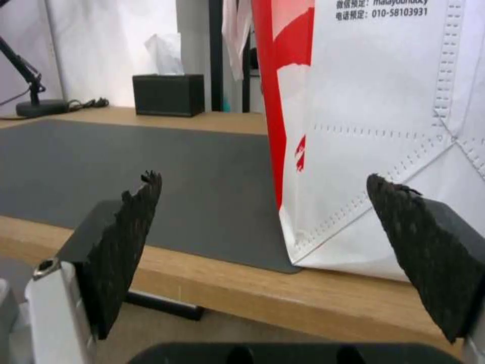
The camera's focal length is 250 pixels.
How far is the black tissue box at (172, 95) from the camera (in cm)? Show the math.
Real span ≈ 22.8 cm
Opposite edges: (134, 96), (203, 95)
Apparent span = √((203 − 134)² + (96 − 95)²) = 69 px
Depth = focal length × real span / apparent span = 250 × 22.8 / 69 = 82.6 cm
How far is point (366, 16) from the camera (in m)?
0.183
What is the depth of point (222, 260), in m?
0.269
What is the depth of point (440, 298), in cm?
8.4
